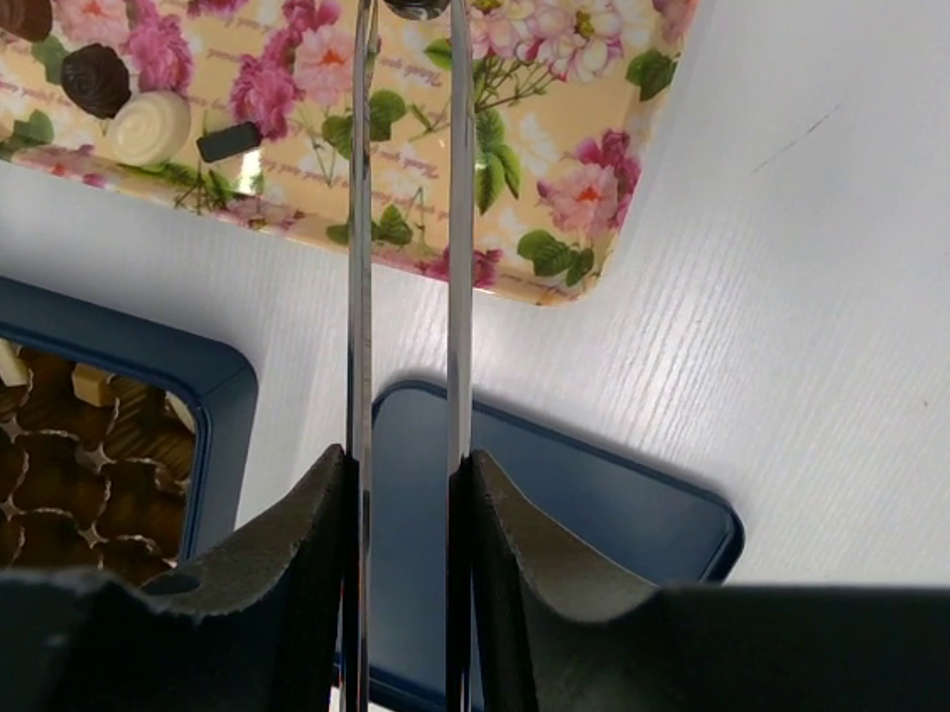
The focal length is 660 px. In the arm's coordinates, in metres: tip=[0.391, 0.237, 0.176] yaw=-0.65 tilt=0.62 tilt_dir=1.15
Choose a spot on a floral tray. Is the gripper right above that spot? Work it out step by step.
Floral tray: at (577, 54)
Spot straight below the gripper: (471, 329)
Gap right in the image ≈ 0.039 m
Gap up in the image ≈ 0.110 m
Image right, in the arm's axes = (cos(yaw), sin(yaw)) = (cos(-0.65), sin(-0.65)) = (0.796, -0.605)
Image up, in the arm's axes = (-sin(yaw), cos(yaw)) = (0.605, 0.796)
Move = gap right × image right + gap up × image up = 0.039 × (0.796, -0.605) + 0.110 × (0.605, 0.796) = (0.098, 0.064) m
Goal = tip + move = (0.391, 0.237) + (0.098, 0.064) = (0.489, 0.301) m
Length of the move = √(0.098² + 0.064²) = 0.117 m
Lined up (within 0.02 m)? 0.117 ≥ 0.02, so no
